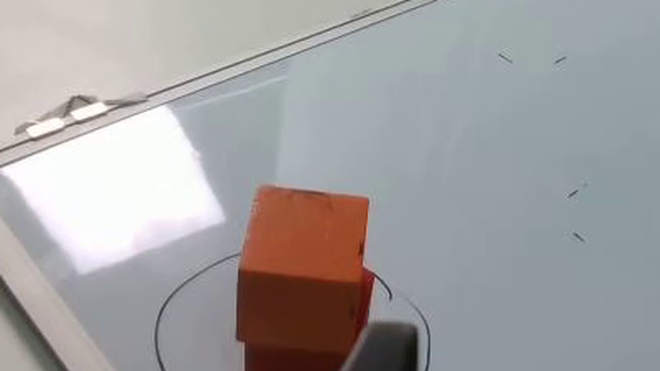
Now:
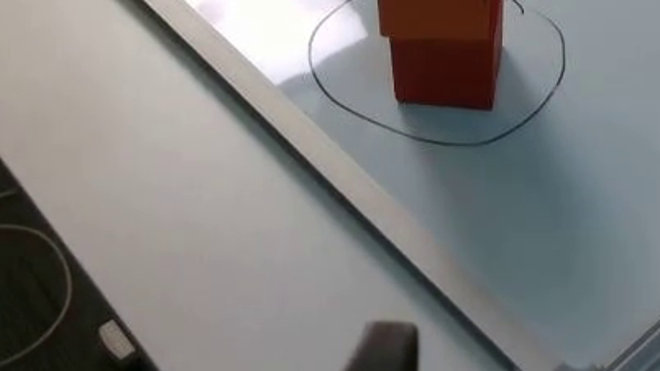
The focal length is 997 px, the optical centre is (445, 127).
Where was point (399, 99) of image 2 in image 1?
out of view
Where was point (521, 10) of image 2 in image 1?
[389, 295]
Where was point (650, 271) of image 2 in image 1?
out of view
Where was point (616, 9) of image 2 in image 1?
[486, 301]
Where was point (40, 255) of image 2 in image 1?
out of view
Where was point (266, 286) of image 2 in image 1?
out of view
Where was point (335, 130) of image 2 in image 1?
out of view
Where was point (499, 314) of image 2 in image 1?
out of view
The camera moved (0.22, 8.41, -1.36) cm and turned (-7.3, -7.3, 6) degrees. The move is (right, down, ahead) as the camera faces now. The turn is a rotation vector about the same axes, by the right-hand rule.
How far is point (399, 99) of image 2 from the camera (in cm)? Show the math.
Match in image 1: out of view, so can't triangulate
Depth ≈ 50.4 cm
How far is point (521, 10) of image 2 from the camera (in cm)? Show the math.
Match in image 1: (389, 295)
Lens distortion: small
Without the rotation = (389, 295) rotated by (7.3, 7.3, -6) degrees = (527, 165)
Shift in y = 165 - 10 = 155 px
Pixels from centre = 165 - 127 = 38 px
Depth = (focal length * move down - pixels from centre * move ahead) / shift = (997 * 8.41 - 38 * (-1.36)) / 155 = (8384.77 - (-51.68)) / 155 = 8436.45 / 155 = 54.4 cm
